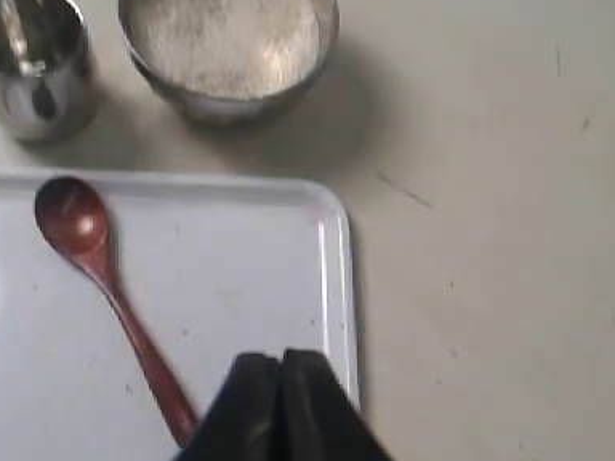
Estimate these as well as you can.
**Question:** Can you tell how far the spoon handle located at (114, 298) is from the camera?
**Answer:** Approx. 459 mm.

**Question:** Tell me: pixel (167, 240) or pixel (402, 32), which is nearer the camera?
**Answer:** Pixel (167, 240).

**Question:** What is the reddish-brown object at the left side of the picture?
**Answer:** A spoon

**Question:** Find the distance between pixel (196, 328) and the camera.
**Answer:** Approx. 463 mm.

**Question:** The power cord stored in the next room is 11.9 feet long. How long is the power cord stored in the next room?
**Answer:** 11.9 feet

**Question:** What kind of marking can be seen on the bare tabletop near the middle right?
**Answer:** There is a short, dark diagonal streak on the pale surface.

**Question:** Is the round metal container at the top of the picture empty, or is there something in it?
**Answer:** It has something in it

